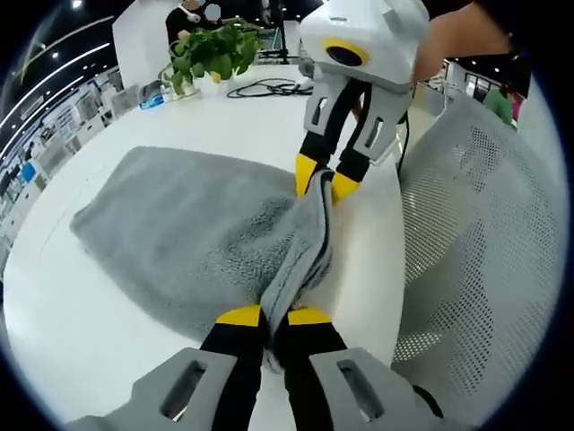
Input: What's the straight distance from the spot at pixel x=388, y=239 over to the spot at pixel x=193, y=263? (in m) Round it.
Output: About 0.18 m
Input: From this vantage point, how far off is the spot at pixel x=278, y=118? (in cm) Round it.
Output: About 35 cm
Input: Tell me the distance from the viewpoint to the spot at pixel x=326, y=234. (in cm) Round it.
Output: About 13 cm
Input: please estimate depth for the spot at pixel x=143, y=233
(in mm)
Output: About 159 mm
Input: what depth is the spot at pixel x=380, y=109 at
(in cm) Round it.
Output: About 11 cm
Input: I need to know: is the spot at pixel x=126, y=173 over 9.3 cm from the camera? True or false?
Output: True
